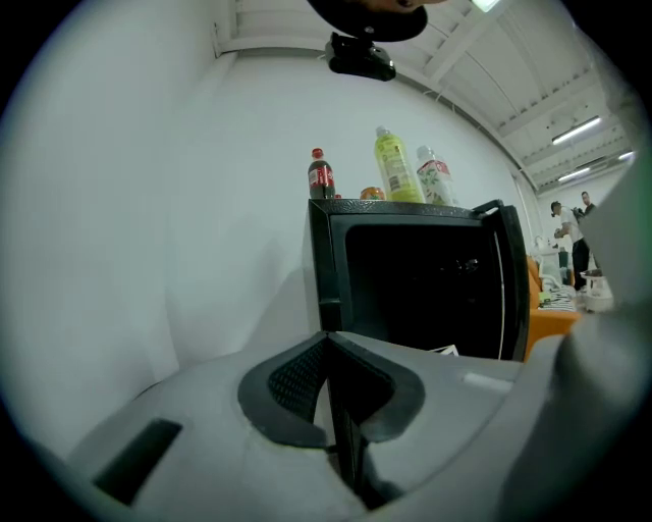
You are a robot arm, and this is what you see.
The estimated depth of the surface at (205, 209) from the camera is 48.1 cm.
The camera is separated from the surface at (294, 301) by 52.9 cm.
Measured from the camera, the surface at (291, 158) is 58.4 cm away.
The surface at (195, 221) sits 46.7 cm from the camera.
Of the two, the cola bottle located at (320, 176) and the surface at (235, 222), the one nearest the camera is the cola bottle located at (320, 176).
